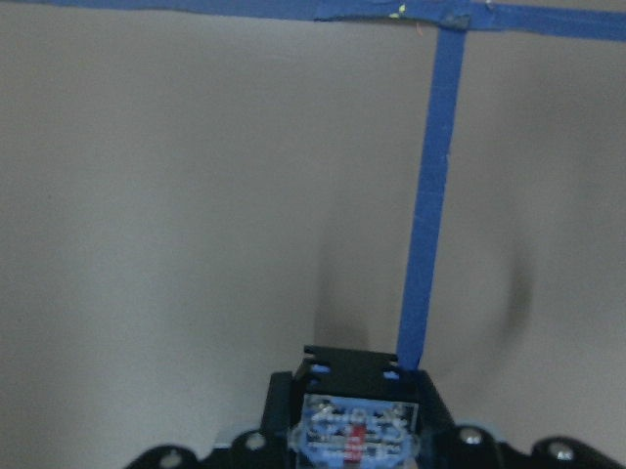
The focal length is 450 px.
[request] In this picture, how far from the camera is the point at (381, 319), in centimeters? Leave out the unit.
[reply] 17.6
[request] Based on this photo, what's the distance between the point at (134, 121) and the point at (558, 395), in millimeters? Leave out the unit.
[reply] 196
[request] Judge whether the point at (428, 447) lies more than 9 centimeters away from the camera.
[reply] Yes.
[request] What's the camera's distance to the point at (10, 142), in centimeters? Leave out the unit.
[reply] 19.1
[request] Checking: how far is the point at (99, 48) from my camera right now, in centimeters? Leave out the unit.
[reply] 18.5
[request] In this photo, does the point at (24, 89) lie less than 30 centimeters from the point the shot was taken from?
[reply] Yes.
